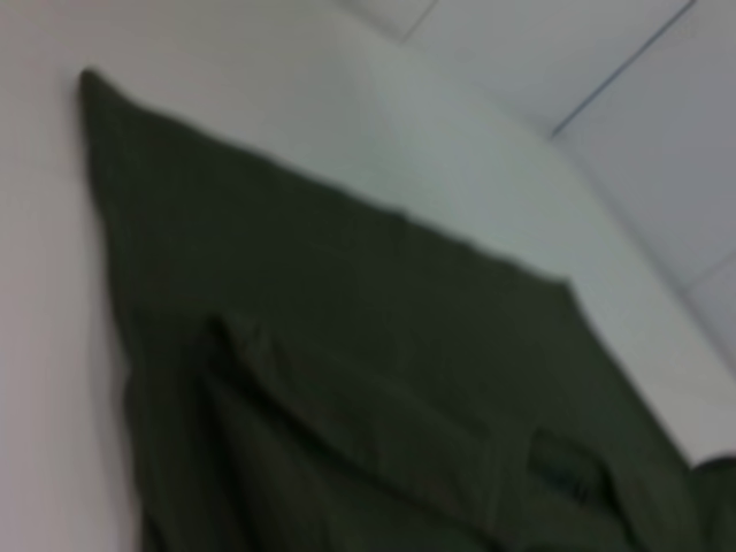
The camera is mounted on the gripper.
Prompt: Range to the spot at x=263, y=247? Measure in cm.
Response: 43.2

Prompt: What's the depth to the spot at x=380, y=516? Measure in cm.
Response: 33.8

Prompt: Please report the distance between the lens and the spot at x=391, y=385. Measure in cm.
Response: 42.0

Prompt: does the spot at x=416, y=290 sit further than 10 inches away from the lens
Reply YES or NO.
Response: YES

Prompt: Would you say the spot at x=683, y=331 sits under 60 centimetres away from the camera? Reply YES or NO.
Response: NO

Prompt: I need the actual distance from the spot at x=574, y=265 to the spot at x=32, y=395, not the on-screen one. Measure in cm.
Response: 70.5

